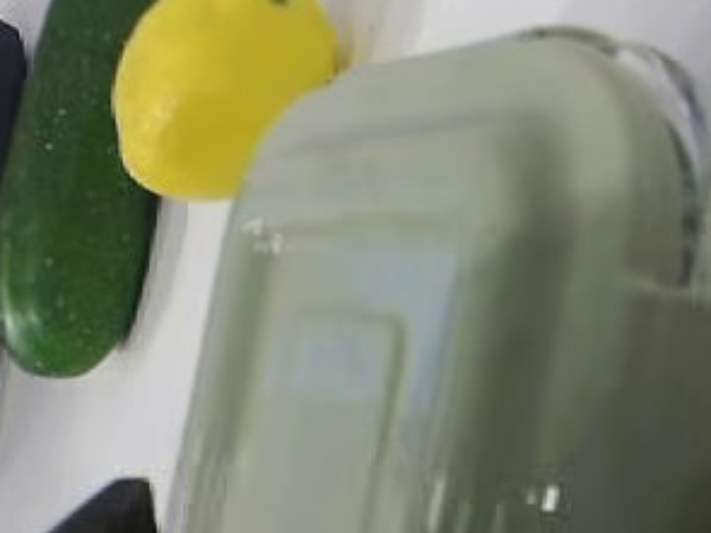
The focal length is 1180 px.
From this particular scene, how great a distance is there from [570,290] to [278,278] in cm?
6.1

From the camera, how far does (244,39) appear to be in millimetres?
271

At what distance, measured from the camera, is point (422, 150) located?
14.1 cm

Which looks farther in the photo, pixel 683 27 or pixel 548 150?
pixel 683 27

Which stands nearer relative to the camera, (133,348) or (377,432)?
(377,432)

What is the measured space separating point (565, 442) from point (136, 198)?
0.904ft

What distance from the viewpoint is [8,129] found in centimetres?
53.5

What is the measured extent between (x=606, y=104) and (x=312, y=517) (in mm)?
63

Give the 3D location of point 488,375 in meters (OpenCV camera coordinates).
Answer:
(0.014, 0.011, 0.121)

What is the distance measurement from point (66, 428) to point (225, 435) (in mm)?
260

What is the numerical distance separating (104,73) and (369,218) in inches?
9.24

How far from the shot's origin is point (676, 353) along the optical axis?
112 millimetres

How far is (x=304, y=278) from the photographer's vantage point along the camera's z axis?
0.530ft

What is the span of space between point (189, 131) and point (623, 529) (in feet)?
0.62

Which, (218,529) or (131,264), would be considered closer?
(218,529)

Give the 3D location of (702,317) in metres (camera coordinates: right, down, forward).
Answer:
(0.034, 0.005, 0.112)

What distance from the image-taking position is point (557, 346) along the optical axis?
116 millimetres

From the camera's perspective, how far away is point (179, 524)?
177 millimetres

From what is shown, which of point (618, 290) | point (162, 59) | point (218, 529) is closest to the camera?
point (618, 290)

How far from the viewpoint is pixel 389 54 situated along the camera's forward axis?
0.28 m

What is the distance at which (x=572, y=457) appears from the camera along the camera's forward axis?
4.44 inches

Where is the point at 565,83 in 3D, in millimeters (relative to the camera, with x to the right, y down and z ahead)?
(23, -20, 126)

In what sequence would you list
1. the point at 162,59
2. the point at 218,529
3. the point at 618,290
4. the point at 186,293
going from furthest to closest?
1. the point at 186,293
2. the point at 162,59
3. the point at 218,529
4. the point at 618,290
